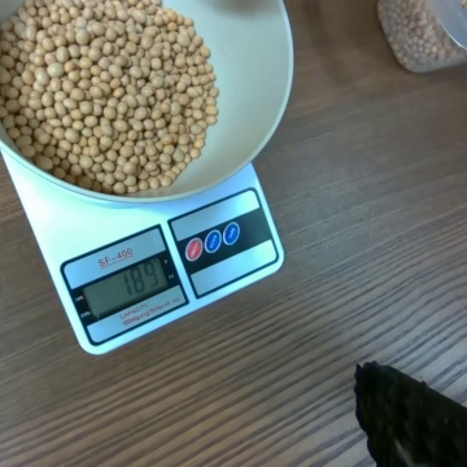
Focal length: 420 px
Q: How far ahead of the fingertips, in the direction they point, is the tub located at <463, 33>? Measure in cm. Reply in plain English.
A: 25.8 centimetres in the pointing direction.
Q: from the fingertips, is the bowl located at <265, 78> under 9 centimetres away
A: no
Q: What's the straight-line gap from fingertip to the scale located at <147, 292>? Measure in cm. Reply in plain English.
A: Looks like 17.4 centimetres.
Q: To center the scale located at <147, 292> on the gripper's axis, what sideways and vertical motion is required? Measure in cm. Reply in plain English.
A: You'd move 1.6 centimetres left and 7.9 centimetres down.
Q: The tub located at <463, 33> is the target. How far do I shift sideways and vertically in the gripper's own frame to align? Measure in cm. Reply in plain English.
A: You'd move 20.6 centimetres right and 7.0 centimetres up.
